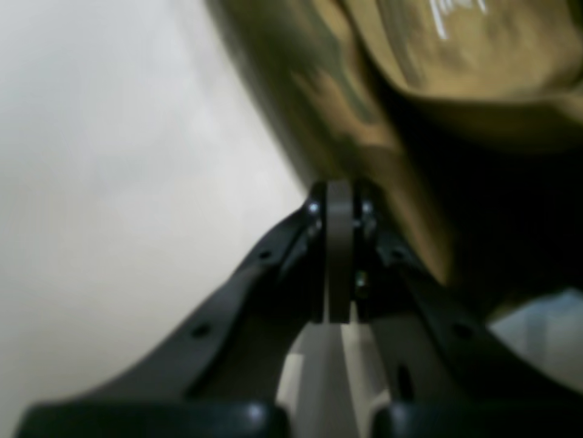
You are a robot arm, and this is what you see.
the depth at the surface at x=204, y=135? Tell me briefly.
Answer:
13.2 centimetres, roughly.
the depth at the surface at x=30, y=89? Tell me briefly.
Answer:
13.0 centimetres, roughly.
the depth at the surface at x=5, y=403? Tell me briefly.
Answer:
11.1 centimetres, roughly.
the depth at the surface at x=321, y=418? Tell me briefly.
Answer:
12.0 centimetres, roughly.
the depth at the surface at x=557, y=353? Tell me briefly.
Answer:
13.4 centimetres, roughly.
